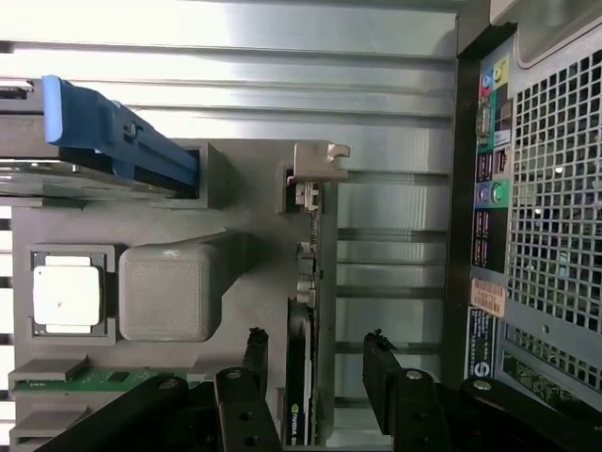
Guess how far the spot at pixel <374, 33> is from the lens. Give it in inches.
approx. 9.9 in
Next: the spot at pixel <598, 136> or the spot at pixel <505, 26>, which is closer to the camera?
the spot at pixel <598, 136>
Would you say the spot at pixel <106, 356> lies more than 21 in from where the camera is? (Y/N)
N
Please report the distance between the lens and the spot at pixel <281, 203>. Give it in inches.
approx. 8.3 in
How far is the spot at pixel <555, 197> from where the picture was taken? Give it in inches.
approx. 6.6 in
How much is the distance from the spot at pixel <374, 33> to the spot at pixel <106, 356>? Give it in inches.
approx. 11.2 in
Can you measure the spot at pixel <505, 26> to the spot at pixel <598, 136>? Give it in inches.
approx. 3.6 in
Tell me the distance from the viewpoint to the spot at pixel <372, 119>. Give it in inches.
approx. 10.0 in
